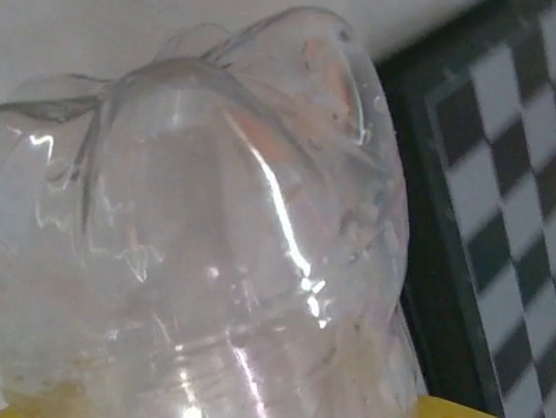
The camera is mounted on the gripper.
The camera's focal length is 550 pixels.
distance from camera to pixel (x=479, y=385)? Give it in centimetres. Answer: I'd estimate 33 centimetres.
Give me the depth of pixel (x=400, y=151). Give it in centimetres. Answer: It's roughly 28 centimetres from the lens.
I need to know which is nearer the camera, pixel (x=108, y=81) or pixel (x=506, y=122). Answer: I'd say pixel (x=108, y=81).
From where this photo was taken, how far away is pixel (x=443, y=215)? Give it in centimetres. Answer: Around 29 centimetres.
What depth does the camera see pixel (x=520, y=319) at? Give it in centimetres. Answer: Somewhere near 35 centimetres.
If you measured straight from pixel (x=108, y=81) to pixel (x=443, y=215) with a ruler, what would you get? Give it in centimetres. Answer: Approximately 18 centimetres.
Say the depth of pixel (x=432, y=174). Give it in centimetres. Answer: 28 centimetres or so.
